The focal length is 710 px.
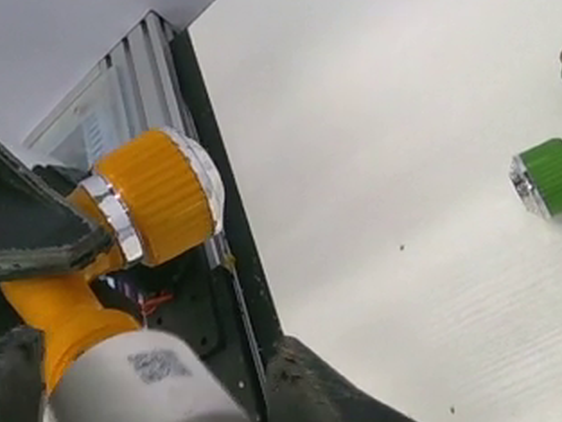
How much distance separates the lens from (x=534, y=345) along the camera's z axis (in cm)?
39.0

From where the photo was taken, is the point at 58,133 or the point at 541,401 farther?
the point at 58,133

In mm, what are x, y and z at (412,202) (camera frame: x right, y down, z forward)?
(81, -5, 469)

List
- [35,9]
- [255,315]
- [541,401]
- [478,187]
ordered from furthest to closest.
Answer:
[35,9] > [255,315] > [478,187] > [541,401]

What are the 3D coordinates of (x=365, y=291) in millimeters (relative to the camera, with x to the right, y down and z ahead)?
(53, 53, 466)

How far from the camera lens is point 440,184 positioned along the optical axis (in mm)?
461

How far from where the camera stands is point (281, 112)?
0.576 metres

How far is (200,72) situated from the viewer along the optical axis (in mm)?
681

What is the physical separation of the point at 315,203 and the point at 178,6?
14.07 inches

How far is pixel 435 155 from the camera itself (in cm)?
47.1

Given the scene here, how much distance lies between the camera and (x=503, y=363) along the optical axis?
0.395 metres

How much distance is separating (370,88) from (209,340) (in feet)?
0.711

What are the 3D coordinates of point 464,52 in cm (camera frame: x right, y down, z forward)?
(11.6, -10.1, 48.6)

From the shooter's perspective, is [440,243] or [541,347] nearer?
[541,347]

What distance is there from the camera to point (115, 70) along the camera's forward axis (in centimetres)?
76.4

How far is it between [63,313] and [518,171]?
0.940 ft

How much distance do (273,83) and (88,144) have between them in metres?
0.254

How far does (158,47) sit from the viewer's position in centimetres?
72.6

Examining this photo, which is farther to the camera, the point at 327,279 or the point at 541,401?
the point at 327,279

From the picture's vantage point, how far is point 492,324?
0.407 meters

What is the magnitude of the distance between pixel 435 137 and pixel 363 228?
0.242 feet

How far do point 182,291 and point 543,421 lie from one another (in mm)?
284

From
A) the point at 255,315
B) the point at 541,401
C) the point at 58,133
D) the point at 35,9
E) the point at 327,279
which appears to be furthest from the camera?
the point at 58,133
